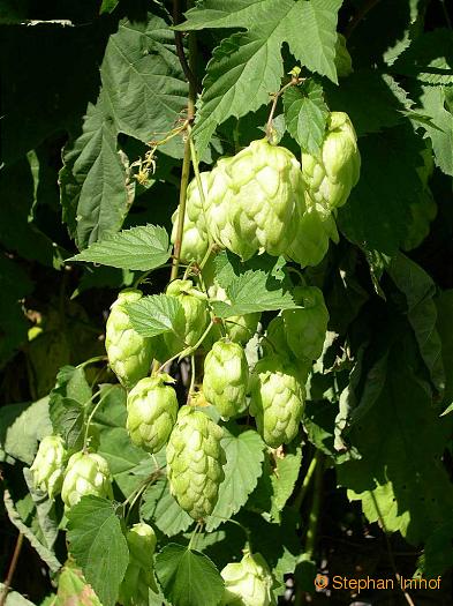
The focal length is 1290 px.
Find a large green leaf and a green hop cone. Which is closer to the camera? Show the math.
Large green leaf: pixel (238, 473), depth ≈ 55.3 cm
Green hop cone: pixel (255, 200), depth ≈ 41.5 cm
Comparison: 41.5 < 55.3
Answer: green hop cone
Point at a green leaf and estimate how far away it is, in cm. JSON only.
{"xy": [421, 312], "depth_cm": 55.8}
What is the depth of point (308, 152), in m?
0.43
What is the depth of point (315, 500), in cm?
65.9
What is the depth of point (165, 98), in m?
0.55
